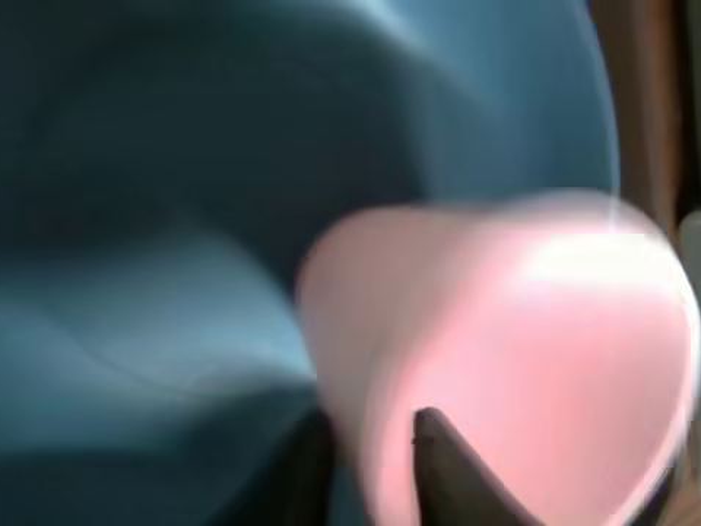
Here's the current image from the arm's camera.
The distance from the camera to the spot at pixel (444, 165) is 16.2 cm.
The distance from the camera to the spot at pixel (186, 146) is 13.6 cm.
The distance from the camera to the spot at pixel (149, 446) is 12.8 cm.
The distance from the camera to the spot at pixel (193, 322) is 14.2 cm.
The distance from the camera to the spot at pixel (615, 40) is 18.5 cm.
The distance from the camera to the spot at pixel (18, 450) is 11.3 cm.
